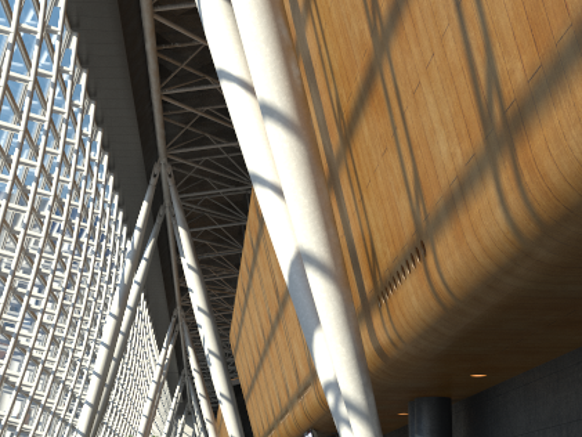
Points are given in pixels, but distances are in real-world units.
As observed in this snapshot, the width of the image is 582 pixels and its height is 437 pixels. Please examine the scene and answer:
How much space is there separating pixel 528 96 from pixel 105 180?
1440 inches

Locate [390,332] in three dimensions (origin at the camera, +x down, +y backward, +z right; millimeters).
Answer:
(1240, -13155, 1083)

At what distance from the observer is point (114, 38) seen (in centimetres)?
3326

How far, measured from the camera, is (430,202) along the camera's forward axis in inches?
394

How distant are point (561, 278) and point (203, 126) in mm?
41829

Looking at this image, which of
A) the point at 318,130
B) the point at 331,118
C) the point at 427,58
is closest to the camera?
the point at 427,58

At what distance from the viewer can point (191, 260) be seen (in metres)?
45.8

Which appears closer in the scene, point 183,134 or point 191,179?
point 183,134

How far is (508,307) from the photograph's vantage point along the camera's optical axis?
32.6ft

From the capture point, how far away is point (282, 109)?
13.7 meters

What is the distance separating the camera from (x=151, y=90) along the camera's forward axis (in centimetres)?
3877

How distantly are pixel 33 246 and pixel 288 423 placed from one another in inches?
440

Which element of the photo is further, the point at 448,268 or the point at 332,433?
the point at 332,433

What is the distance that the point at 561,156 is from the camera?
686 cm

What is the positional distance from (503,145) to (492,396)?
870 cm

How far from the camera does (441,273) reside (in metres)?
10.2

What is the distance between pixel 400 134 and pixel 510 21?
341 cm

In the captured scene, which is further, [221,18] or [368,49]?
[221,18]

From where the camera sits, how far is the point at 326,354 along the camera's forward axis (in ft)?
50.8

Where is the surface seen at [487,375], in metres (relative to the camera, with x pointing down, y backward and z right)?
(1.91, -14.70, 2.39)

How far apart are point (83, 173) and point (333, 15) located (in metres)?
29.5

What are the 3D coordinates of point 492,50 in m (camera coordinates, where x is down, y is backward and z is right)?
(-1.04, -7.59, 1.26)

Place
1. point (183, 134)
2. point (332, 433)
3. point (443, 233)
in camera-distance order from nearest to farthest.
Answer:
1. point (443, 233)
2. point (332, 433)
3. point (183, 134)
